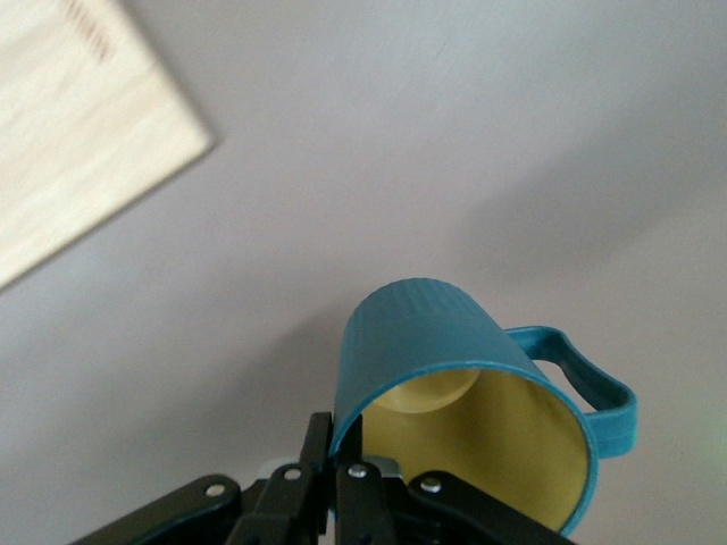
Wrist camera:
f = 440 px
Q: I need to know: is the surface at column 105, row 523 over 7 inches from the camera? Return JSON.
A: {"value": true}
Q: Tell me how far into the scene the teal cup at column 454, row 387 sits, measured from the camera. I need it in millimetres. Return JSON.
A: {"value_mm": 227}
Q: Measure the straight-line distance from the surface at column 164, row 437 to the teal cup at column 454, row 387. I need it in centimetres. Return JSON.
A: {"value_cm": 29}
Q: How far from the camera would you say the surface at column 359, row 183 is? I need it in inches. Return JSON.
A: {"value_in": 14}
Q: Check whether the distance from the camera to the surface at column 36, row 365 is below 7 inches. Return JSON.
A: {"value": false}
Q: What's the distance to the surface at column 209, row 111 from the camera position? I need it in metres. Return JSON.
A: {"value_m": 0.33}
